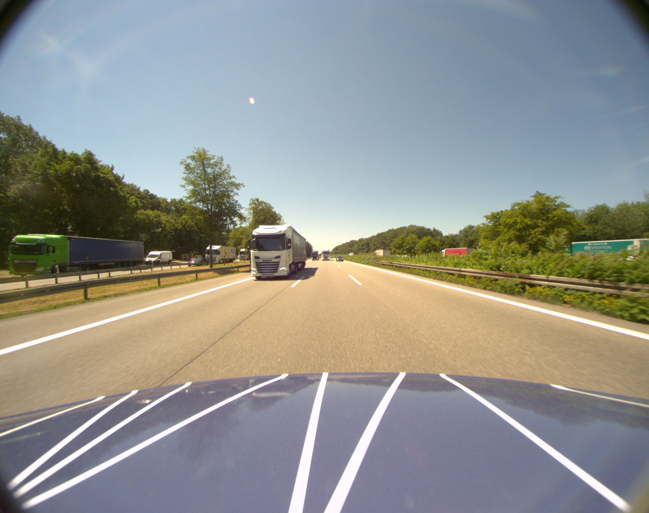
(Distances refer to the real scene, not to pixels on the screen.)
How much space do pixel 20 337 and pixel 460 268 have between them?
15372 millimetres

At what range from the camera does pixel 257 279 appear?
16375 mm

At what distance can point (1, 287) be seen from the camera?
15159 mm

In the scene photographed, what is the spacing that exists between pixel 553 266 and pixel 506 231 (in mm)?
35872

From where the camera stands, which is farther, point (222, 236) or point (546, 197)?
point (546, 197)

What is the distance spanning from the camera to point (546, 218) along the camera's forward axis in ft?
105

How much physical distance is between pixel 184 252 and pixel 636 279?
75314mm

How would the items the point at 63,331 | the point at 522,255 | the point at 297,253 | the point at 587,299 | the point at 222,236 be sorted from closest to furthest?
1. the point at 63,331
2. the point at 587,299
3. the point at 522,255
4. the point at 297,253
5. the point at 222,236

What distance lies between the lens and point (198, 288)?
42.0 ft

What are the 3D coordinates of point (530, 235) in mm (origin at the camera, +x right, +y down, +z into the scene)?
(28935, -3332, 32185)

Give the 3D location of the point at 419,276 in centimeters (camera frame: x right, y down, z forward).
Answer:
(641, 123, 1563)

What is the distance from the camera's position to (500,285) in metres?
8.43

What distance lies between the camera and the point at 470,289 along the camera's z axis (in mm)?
9983

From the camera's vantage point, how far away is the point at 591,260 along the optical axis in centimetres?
696

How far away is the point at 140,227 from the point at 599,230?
112 m

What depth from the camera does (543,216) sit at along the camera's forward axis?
32.2 meters

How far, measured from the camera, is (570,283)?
646cm

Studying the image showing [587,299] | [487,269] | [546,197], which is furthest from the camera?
[546,197]

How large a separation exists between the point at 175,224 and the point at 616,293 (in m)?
73.2

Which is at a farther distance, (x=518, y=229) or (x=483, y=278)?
(x=518, y=229)

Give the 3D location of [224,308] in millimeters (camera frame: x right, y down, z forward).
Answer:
(-3369, 1655, 7586)

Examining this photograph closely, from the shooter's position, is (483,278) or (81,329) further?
(483,278)

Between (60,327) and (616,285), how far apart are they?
45.5 feet
